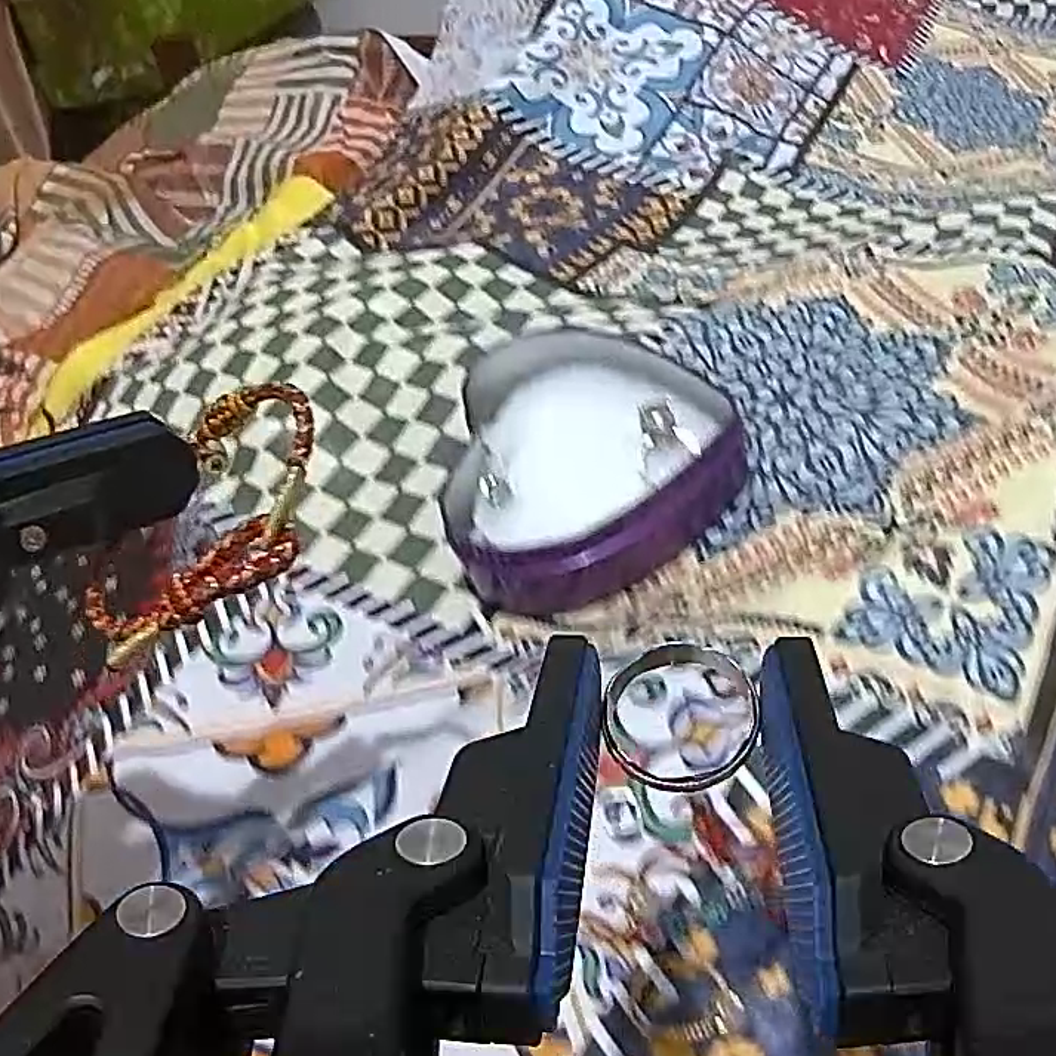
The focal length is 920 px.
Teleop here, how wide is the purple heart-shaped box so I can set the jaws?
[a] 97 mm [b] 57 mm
a
